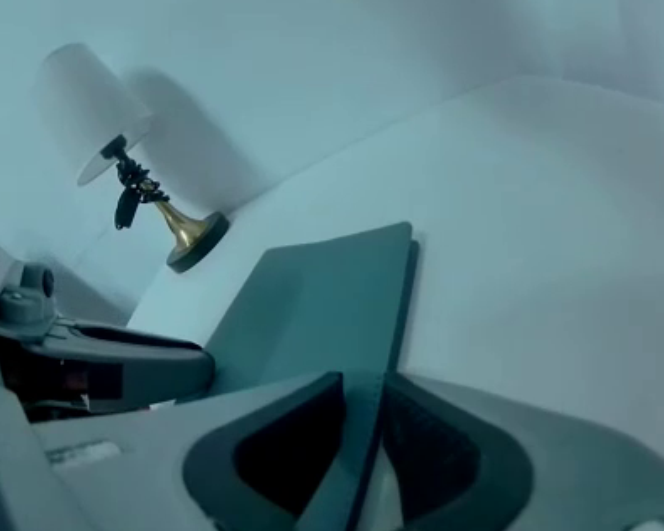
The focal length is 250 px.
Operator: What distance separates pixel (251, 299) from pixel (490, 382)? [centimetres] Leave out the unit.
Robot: 17.0
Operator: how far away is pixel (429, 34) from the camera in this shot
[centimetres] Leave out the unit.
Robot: 29.1
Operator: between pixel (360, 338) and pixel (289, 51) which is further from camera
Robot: pixel (289, 51)
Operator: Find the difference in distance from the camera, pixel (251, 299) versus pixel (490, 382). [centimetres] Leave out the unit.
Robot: 10.8
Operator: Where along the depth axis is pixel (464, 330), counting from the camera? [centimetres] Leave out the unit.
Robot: 11.3
